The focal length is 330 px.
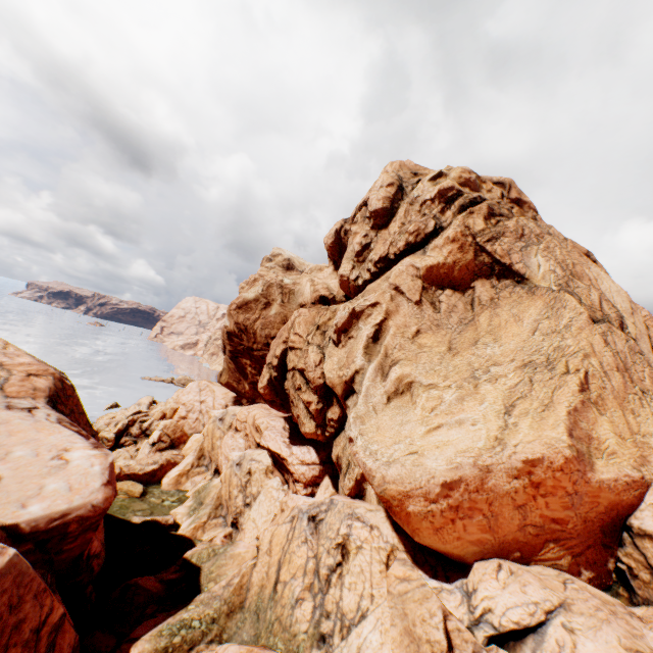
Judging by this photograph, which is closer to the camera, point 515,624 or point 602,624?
point 602,624

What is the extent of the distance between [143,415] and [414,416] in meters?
43.9

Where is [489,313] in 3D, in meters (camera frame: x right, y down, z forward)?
(9.21, -0.72, 18.48)

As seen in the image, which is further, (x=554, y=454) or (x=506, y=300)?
(x=506, y=300)

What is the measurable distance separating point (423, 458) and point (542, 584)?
18.3 feet

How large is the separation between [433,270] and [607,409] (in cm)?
1036

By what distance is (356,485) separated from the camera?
17.3 meters

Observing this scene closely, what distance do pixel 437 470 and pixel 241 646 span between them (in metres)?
9.31

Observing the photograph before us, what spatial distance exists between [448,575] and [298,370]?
12.6m

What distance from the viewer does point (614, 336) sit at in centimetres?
1728

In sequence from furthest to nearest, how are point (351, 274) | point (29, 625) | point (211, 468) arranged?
point (211, 468), point (351, 274), point (29, 625)

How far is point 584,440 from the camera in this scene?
42.0 ft

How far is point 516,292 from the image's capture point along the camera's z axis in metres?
19.4

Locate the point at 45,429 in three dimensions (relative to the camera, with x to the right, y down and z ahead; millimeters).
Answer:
(-12874, 4696, 14953)

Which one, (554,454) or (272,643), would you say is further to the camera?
(272,643)

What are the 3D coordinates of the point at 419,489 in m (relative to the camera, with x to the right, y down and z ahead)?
(3.36, 5.86, 11.77)

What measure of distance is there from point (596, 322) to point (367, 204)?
632 inches

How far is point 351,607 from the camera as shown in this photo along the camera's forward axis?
41.6 ft

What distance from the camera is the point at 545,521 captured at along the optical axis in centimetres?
1275

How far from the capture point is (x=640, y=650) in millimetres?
8820

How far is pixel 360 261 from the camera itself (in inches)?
922

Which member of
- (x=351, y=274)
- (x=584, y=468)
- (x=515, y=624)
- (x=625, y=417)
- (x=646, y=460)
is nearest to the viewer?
(x=515, y=624)

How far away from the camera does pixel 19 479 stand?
12555 mm
